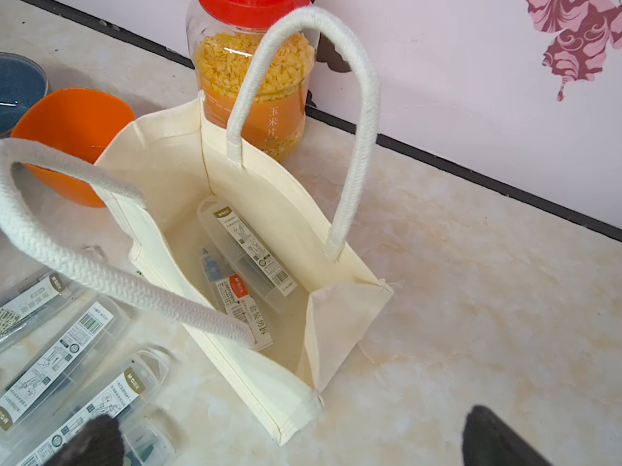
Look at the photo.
Input: Gripper needs to go left or right to reach the canvas bag at (x=269, y=189)?
Output: Left.
Input: Would the hand remain short of the canvas bag at (x=269, y=189) following a 0.1 meters forward move along its axis?
Output: Yes.
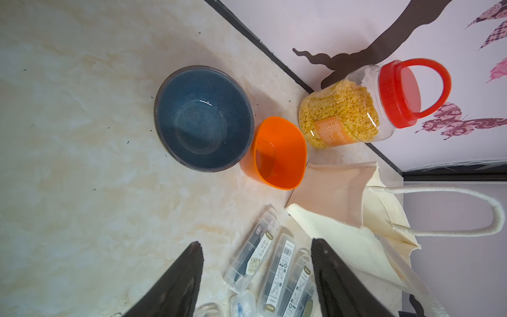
Input: Gripper needs to go left or right to reach the orange cup at (x=274, y=132)?
Output: Right.
Input: Would the hand remain short of the blue bowl at (x=175, y=109) following a 0.098 meters forward move along its axis?
Output: Yes.
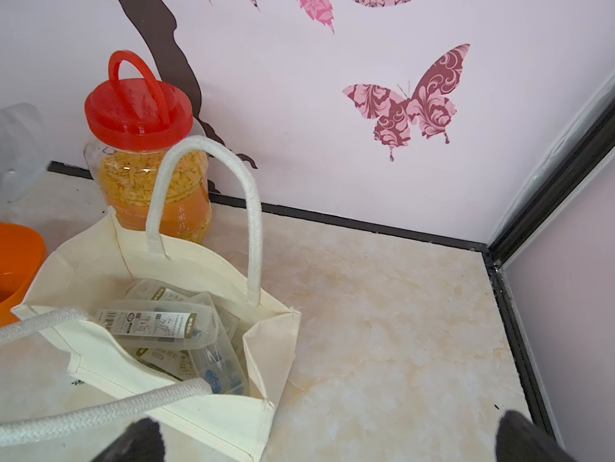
Input: Gripper needs to go left or right to reach the cream canvas bag at (x=212, y=429)?
Output: Left.
Input: Would the hand remain short of the cream canvas bag at (x=212, y=429) following a 0.1 meters forward move along its axis?
Output: Yes.
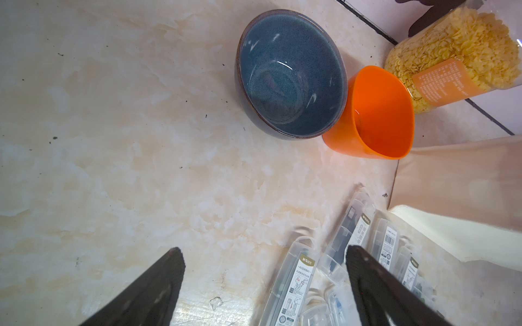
Input: Gripper needs to go left or right to reach the blue-grey ceramic bowl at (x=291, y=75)?
Output: Right.
Input: Would the hand remain short of the blue-grey ceramic bowl following a 0.4 meters forward move along its axis?
Output: No.
